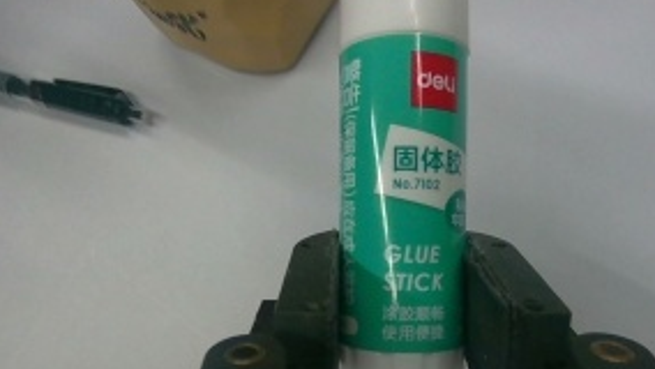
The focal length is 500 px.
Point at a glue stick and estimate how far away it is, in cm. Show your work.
Location: (402, 3)
Endpoints: (342, 199), (464, 199)
Span in pixels = 464 - 342 = 122 px
Actual span ≈ 2.0 cm
Depth = focal length * actual span / span in pixels = 500 * 2.0 / 122 = 8.2 cm
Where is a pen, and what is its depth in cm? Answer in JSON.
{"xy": [86, 100], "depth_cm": 21.0}
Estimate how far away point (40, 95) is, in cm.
21.7
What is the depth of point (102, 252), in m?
0.20
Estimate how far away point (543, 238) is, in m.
0.16
